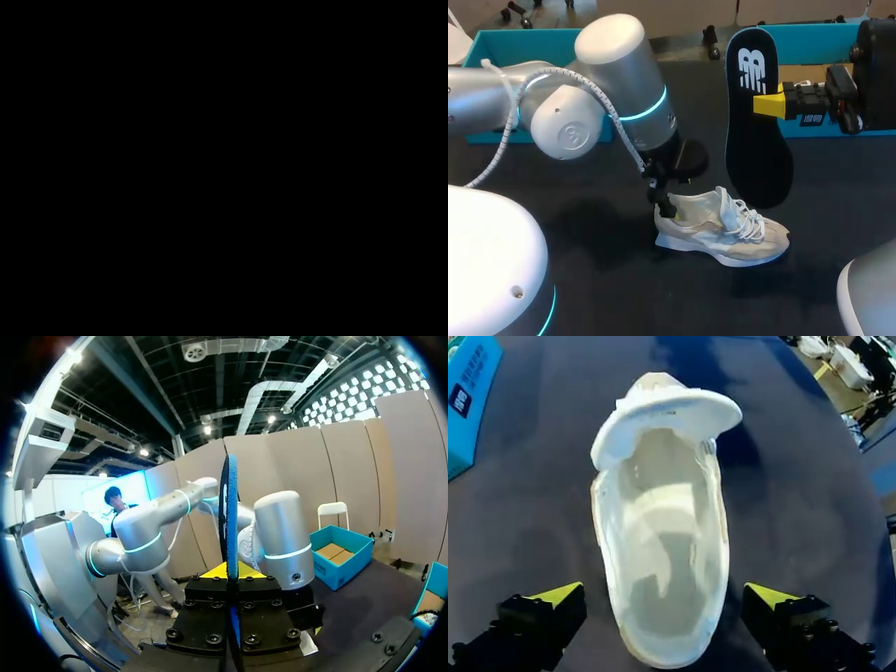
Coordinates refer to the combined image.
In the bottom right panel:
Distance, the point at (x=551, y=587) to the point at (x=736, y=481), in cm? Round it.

around 25 cm

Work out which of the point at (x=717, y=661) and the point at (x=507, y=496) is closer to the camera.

the point at (x=717, y=661)

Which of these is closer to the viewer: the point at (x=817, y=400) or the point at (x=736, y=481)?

the point at (x=736, y=481)

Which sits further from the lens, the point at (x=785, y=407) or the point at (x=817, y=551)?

the point at (x=785, y=407)

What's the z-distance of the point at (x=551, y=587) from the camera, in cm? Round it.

around 22 cm

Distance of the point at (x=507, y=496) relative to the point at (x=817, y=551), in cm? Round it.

around 41 cm

